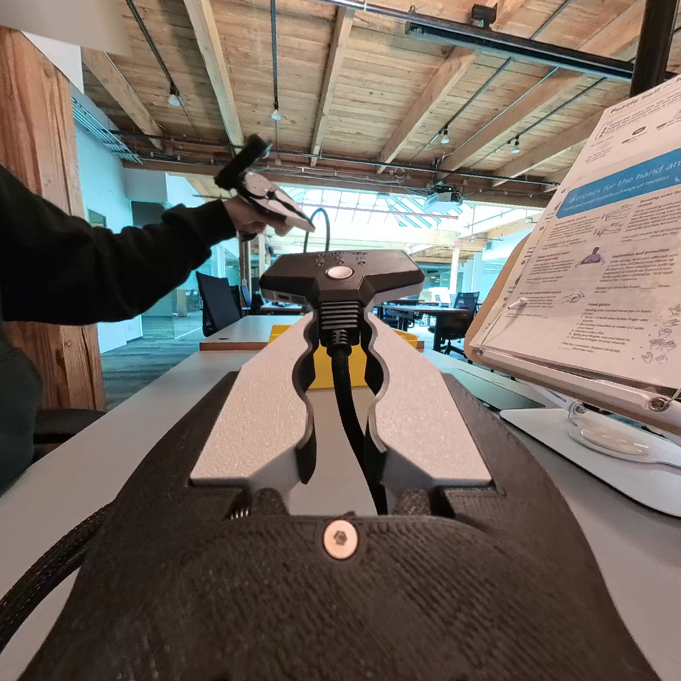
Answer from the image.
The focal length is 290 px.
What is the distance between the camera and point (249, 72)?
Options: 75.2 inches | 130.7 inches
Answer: 130.7 inches
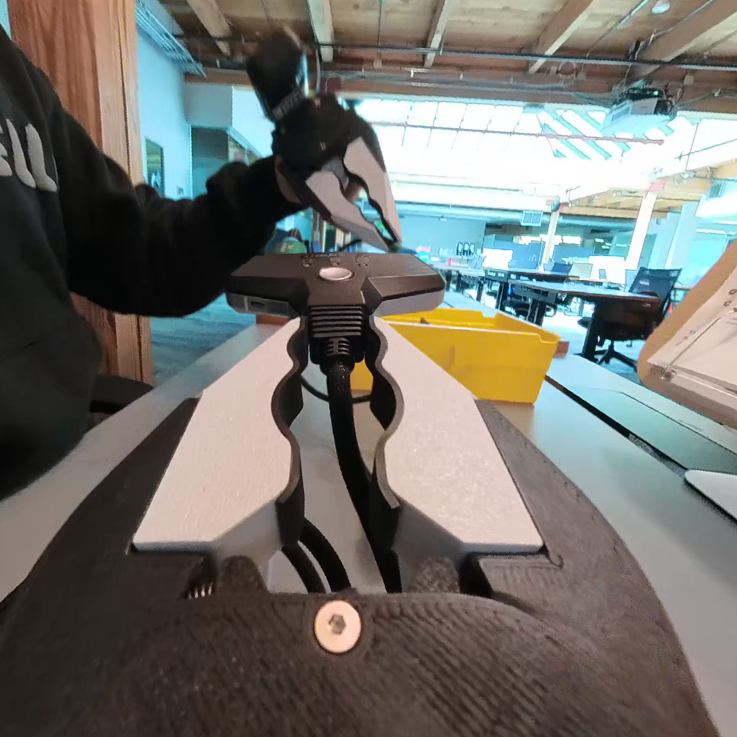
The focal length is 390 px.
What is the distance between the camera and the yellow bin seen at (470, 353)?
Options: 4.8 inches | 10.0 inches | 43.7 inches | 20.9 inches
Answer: 20.9 inches
